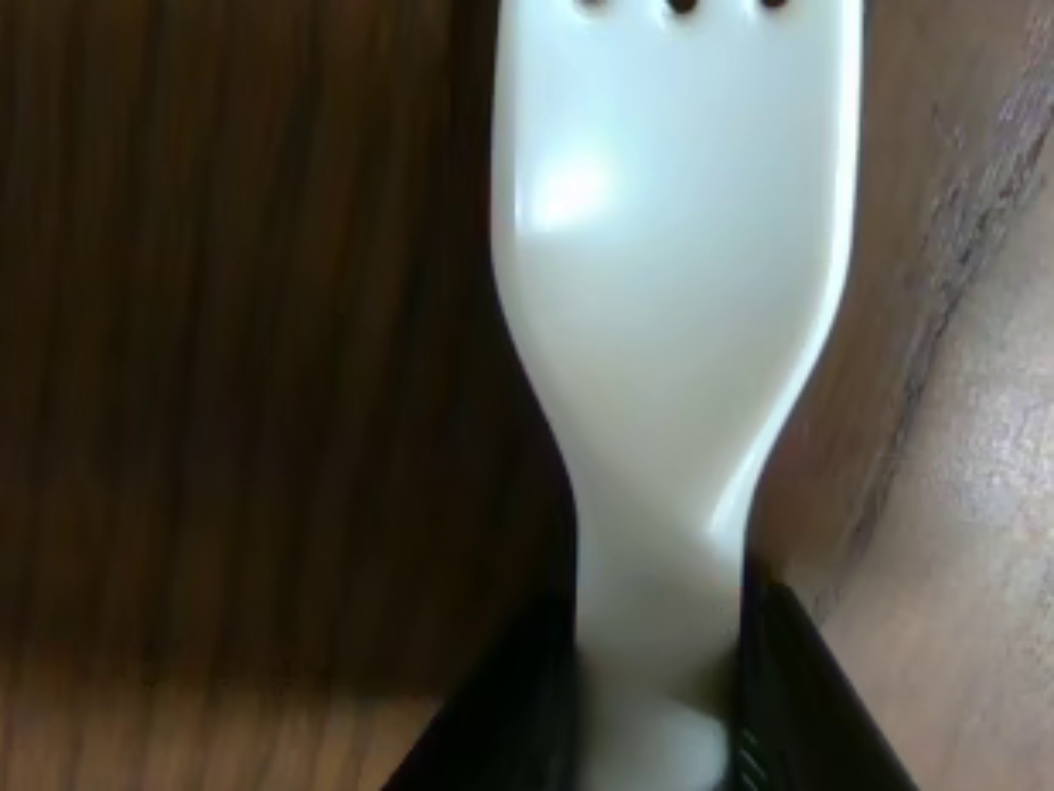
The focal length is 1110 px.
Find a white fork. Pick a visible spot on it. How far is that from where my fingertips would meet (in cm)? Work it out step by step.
Where the fingertips would meet: at (646, 674), depth ≈ 9.5 cm
White fork: at (670, 114), depth ≈ 7.7 cm
Ahead = object depth − fingertip depth = 7.7 − 9.5 = -1.8 cm
Right of the fingertips ≈ 0.2 cm
Down from the fingertips ≈ -4.5 cm
Distance = √(ahead² + right² + down²) = √((-1.8)² + 0.2² + (-4.5)²) = 4.9 cm
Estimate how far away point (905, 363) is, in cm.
8.8
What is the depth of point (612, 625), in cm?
8.1
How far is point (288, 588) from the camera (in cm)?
9.6
